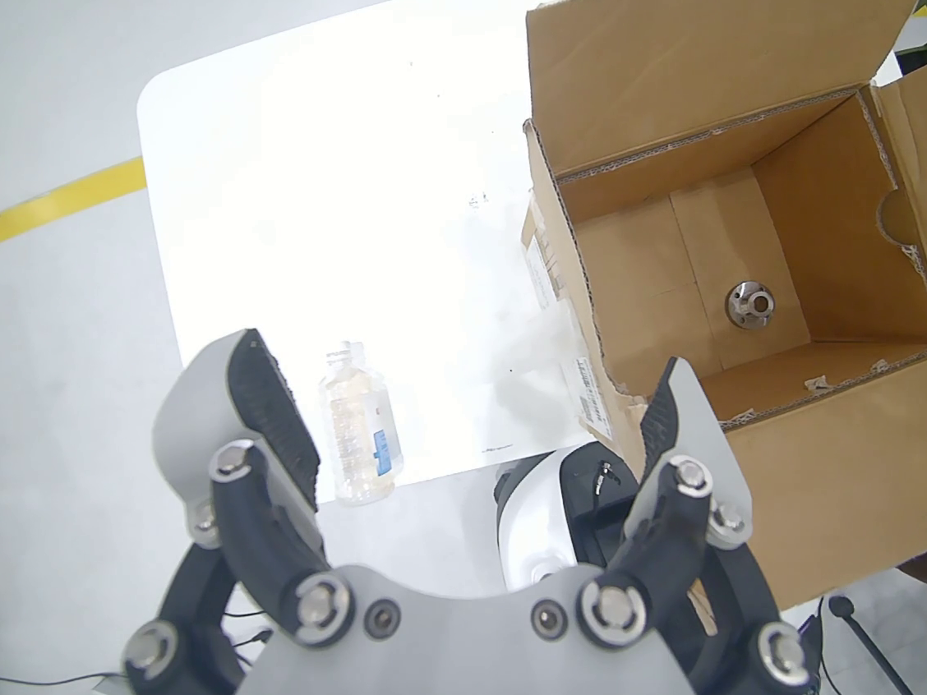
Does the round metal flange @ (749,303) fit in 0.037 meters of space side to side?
no
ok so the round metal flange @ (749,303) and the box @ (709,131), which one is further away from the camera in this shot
the round metal flange
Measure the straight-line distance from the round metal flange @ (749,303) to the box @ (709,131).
~21.6 centimeters
